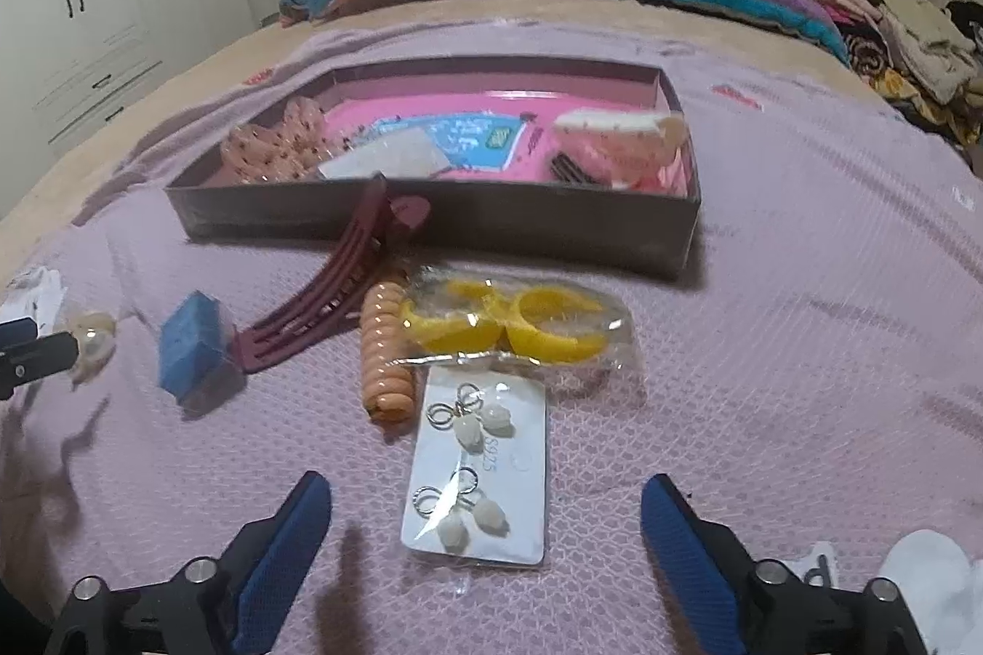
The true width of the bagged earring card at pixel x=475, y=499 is 40 millimeters.
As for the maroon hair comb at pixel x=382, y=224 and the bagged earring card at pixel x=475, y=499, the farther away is the maroon hair comb.
